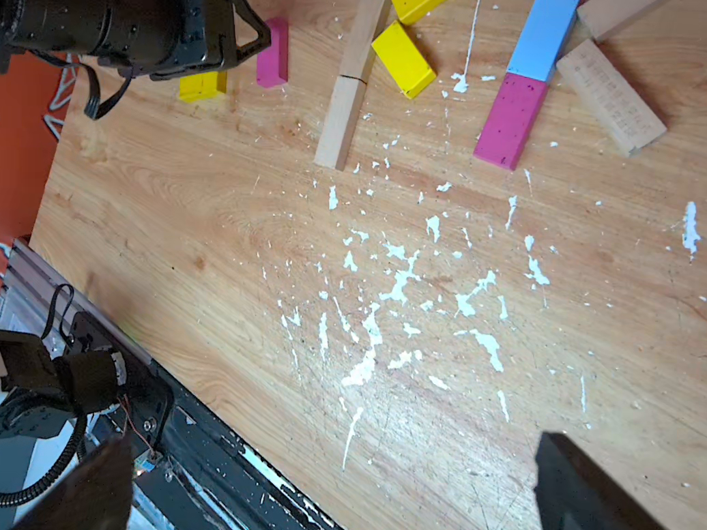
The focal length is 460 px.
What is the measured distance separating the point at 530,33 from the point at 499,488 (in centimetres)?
29.7

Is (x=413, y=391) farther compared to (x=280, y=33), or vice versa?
(x=280, y=33)

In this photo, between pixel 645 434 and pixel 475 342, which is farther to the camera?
pixel 475 342

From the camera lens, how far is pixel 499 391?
34.2 centimetres

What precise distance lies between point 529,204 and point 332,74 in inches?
8.23

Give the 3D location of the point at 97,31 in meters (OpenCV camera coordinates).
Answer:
(-0.167, -0.142, 0.274)

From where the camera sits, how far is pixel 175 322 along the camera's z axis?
1.666 ft

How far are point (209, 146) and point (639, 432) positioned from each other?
0.44 meters

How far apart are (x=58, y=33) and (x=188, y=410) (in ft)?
1.18

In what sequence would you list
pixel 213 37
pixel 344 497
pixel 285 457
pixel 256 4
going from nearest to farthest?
pixel 213 37 < pixel 344 497 < pixel 285 457 < pixel 256 4

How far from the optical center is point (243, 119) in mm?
466

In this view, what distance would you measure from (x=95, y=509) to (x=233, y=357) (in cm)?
38.9

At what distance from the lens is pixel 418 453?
0.37 m

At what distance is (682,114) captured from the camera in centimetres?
28.6

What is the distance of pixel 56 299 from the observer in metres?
0.62

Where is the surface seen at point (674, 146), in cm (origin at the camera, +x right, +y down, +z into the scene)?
(20.0, -7.1, 28.8)

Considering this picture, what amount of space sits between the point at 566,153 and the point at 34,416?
0.51 meters

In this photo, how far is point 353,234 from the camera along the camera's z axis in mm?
400

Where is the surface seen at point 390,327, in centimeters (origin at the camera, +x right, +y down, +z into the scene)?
(2.9, 4.4, 38.3)

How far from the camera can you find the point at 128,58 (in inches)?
12.08

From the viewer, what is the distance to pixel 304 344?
0.42 meters

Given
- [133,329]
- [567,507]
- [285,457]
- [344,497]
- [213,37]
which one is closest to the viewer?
[567,507]

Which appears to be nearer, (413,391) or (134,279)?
(413,391)
